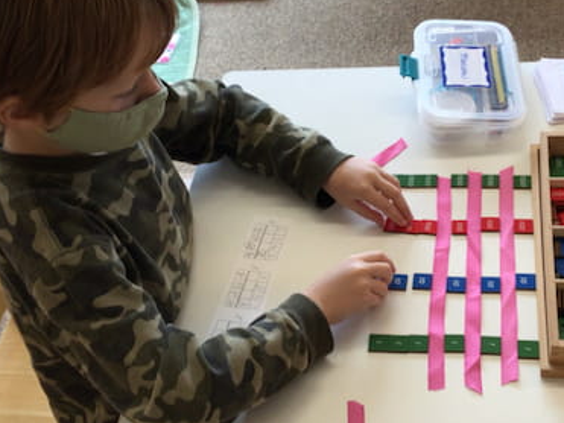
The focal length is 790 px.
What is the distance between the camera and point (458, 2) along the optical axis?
7.27ft

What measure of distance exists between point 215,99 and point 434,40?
1.11ft

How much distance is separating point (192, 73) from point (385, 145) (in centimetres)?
125

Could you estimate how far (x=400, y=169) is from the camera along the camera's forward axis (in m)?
0.98

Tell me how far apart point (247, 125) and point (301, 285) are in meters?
0.24

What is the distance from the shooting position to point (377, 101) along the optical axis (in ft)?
3.52

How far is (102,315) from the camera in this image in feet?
2.37

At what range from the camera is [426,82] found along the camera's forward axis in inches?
41.5

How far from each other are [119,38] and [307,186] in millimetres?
321

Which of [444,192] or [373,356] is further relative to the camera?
[444,192]

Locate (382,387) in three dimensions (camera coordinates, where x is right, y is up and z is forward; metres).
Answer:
(0.10, -0.17, 0.76)

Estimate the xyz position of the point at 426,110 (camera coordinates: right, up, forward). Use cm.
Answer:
(18, 13, 100)

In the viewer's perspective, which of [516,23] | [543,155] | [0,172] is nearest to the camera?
[0,172]

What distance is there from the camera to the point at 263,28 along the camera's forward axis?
2.29 m

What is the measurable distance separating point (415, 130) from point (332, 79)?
0.52 feet

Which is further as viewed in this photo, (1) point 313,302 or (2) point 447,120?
(2) point 447,120

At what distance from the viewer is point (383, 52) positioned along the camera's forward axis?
6.94ft

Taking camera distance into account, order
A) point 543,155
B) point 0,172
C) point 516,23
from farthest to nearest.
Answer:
1. point 516,23
2. point 543,155
3. point 0,172

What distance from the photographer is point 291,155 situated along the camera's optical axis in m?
0.96

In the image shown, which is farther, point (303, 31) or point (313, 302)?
point (303, 31)

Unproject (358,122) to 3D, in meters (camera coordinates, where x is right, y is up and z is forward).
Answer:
(0.10, 0.12, 1.05)

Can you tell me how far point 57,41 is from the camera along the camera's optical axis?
2.19ft

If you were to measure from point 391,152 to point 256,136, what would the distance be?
172mm
